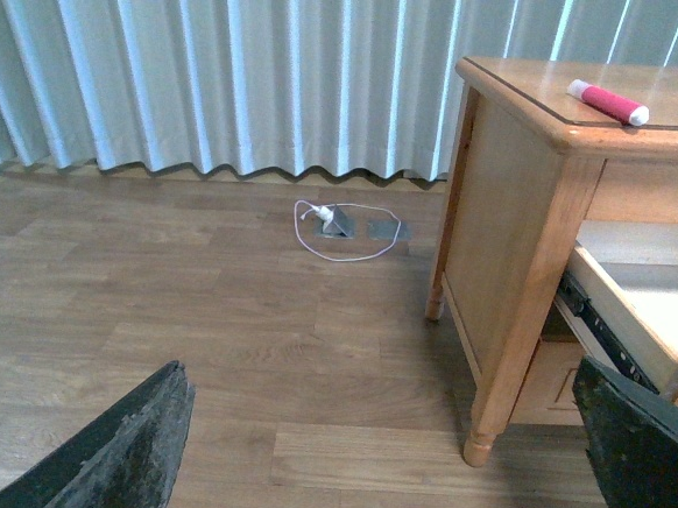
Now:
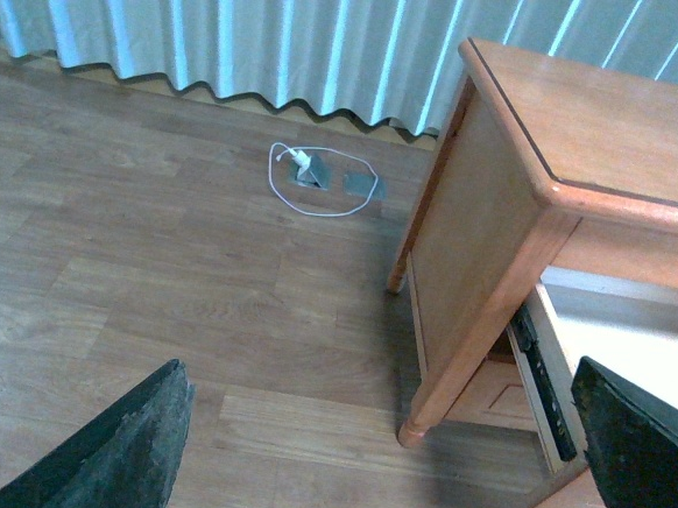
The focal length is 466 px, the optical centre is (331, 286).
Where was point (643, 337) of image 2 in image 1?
out of view
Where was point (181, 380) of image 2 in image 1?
on the gripper
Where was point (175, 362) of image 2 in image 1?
on the gripper
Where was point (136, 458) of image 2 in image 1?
on the gripper
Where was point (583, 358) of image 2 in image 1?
on the gripper
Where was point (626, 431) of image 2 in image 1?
on the gripper
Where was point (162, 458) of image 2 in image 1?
on the gripper
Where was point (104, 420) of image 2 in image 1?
on the gripper
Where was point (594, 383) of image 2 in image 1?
on the gripper
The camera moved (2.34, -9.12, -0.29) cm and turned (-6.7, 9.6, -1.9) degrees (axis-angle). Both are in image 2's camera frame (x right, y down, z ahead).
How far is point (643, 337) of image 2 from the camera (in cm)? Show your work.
Same point in image 1: out of view, so can't triangulate
Depth ≈ 57.0 cm
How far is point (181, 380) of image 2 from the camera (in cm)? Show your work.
Same point in image 1: it moves with the camera, so can't triangulate
Depth ≈ 9.3 cm
